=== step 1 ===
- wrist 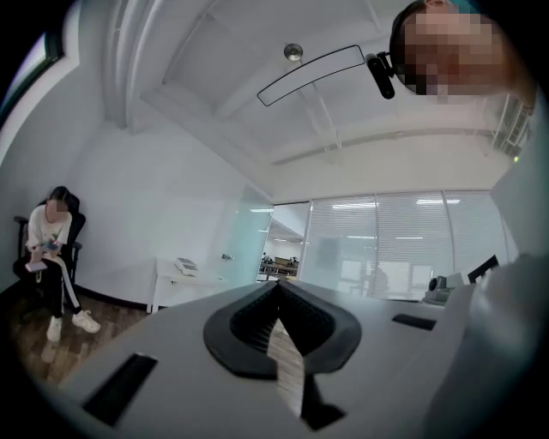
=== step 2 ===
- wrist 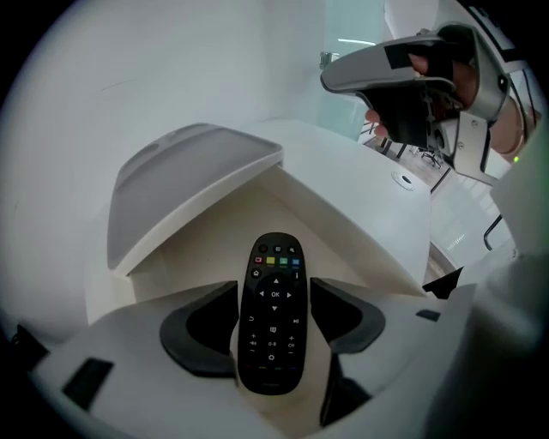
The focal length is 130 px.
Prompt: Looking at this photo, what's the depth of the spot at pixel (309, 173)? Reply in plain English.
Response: Depth: 0.22 m.

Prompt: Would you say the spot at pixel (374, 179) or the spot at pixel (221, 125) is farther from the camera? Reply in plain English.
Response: I think the spot at pixel (221, 125).

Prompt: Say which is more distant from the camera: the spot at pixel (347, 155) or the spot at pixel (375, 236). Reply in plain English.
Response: The more distant is the spot at pixel (347, 155).

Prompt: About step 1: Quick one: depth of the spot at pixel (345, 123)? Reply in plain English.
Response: About 1.72 m.

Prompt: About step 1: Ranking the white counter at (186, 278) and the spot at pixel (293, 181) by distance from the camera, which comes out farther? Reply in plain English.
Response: The spot at pixel (293, 181).

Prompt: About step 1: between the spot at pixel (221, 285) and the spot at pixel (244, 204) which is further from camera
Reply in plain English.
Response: The spot at pixel (244, 204) lies farther out.

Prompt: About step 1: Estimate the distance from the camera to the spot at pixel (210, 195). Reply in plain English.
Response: About 1.84 m from the camera.

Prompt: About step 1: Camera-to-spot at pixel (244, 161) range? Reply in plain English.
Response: Depth: 2.52 m.

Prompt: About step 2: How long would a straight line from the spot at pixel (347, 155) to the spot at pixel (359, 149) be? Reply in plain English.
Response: That's roughly 0.08 m.

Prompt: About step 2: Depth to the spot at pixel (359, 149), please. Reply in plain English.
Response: I'd say 0.30 m.

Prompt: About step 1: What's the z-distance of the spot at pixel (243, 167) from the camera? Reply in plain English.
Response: 2.51 m, roughly.

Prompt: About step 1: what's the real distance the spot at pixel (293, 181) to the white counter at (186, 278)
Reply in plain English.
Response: The distance is about 2.57 m.

